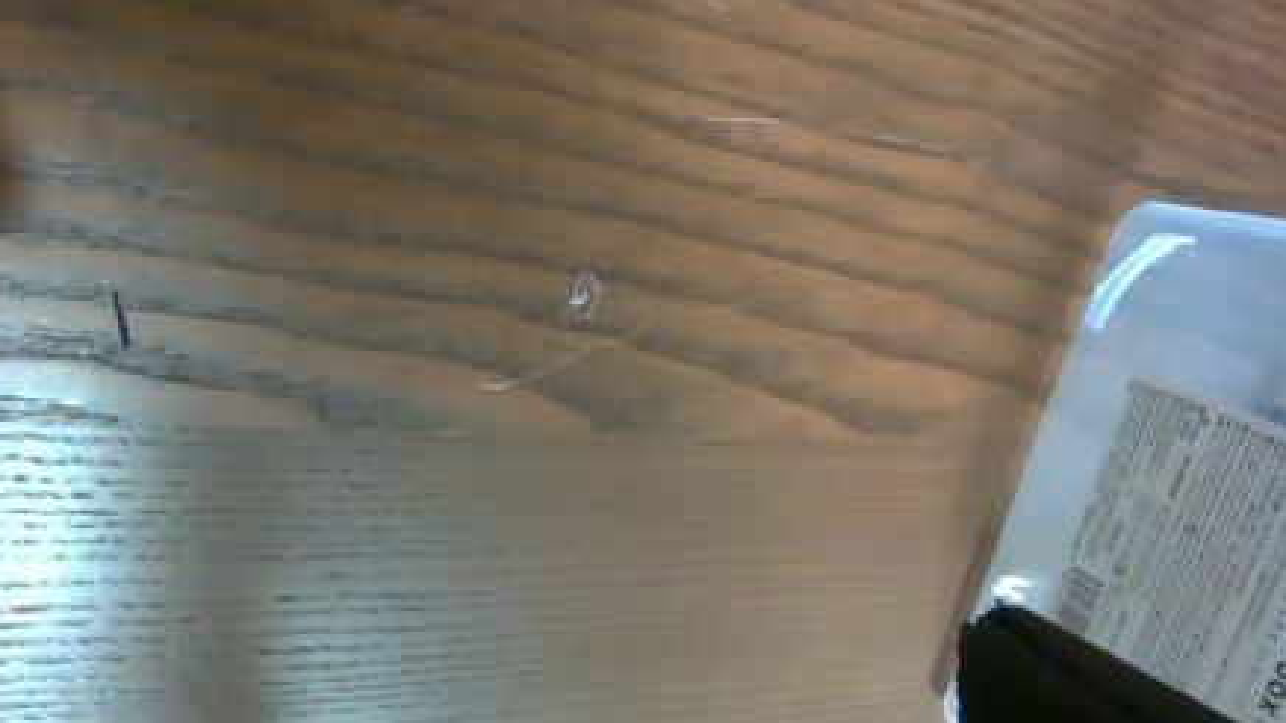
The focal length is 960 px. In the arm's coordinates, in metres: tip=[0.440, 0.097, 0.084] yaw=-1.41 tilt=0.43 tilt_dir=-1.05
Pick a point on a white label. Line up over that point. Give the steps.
White label: at (1240, 532)
Where the gripper would land: (296, 356)
Gap right in the picture: about 0.192 m
Gap up in the picture: about -0.045 m
Picture right, in the arm's axes = (cos(yaw), sin(yaw)) = (cos(-1.41), sin(-1.41)) = (0.160, -0.987)
Picture up, in the arm's axes = (-sin(yaw), cos(yaw)) = (0.987, 0.160)
Move = gap right * picture right + gap up * picture up = 0.192 * (0.160, -0.987) + (-0.045) * (0.987, 0.160) = (-0.014, -0.197) m
New position = tip + move = (0.440, 0.097) + (-0.014, -0.197) = (0.426, -0.100) m
Length of the move = sqrt((-0.014)^2 + (-0.197)^2) = 0.197 m
Already lined up (within 0.02 m)? 0.197 >= 0.02, so no
